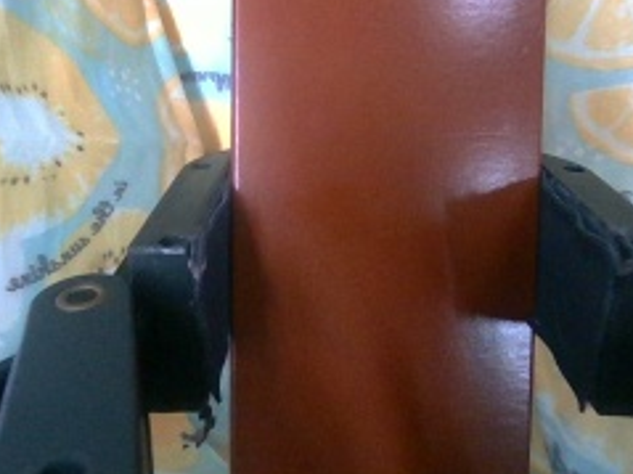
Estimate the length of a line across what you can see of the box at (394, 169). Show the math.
Actual span ≈ 4.1 cm
Endpoints: (233, 167), (535, 171)
Span in pixels = √((535 − 233)² + (171 − 167)²) = 302 px
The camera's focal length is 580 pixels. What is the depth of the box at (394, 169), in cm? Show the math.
Depth = focal length × actual span ÷ span in pixels = 580 × 4.1 ÷ 302 = 7.9 cm
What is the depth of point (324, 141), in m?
0.08
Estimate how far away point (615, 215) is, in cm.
7.0
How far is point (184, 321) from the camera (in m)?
0.06
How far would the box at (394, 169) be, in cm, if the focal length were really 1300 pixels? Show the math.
Depth = focal length × actual span ÷ span in pixels = 1300 × 4.1 ÷ 302 = 17.6 cm
